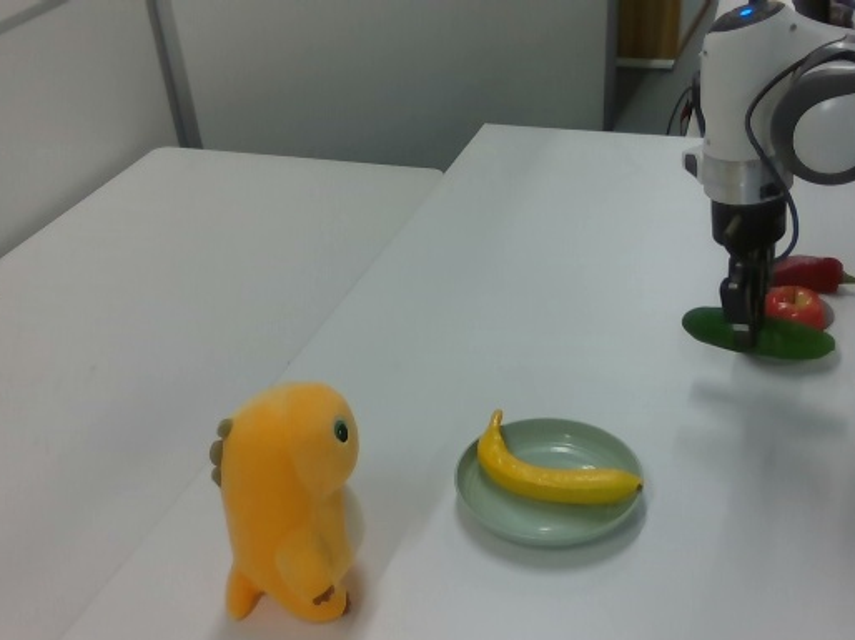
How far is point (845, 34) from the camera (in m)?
0.94
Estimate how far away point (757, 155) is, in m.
0.99
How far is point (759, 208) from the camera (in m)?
1.04
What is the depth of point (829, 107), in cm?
85.9
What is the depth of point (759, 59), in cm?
93.9
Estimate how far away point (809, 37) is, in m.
0.93
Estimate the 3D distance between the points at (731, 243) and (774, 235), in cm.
4.3
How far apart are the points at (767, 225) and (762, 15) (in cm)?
20.8
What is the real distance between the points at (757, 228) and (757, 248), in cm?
2.3
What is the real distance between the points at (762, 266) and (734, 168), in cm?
12.7
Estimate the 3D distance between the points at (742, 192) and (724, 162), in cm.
3.6
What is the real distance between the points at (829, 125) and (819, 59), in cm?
9.5
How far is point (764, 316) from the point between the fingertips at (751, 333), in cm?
2.6
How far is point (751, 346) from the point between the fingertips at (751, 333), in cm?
2.9
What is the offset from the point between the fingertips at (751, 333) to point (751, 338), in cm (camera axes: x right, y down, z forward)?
-0.9, 0.7, -3.0
